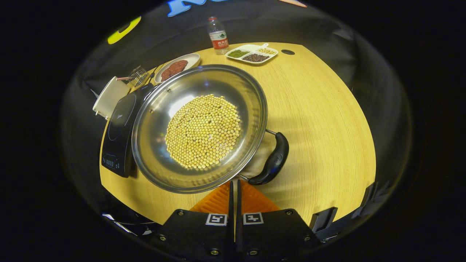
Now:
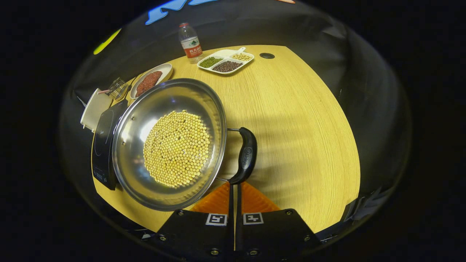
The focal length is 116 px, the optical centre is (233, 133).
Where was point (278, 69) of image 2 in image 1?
[300, 63]
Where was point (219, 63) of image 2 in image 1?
[247, 55]
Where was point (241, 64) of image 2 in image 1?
[267, 56]
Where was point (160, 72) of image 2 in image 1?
[186, 61]
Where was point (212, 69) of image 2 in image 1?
[242, 59]
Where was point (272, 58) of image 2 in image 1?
[293, 54]
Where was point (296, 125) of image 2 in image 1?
[322, 108]
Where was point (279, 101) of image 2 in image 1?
[305, 88]
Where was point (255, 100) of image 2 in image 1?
[285, 86]
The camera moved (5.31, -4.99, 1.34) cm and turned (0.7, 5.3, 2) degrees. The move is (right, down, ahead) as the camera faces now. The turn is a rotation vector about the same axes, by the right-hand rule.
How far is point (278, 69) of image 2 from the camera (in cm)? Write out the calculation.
In image 1: (300, 63)
Lens distortion: too large to triangulate
Depth ≈ 27.9 cm
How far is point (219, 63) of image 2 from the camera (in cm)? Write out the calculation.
In image 1: (247, 55)
Lens distortion: too large to triangulate
Depth ≈ 30.1 cm
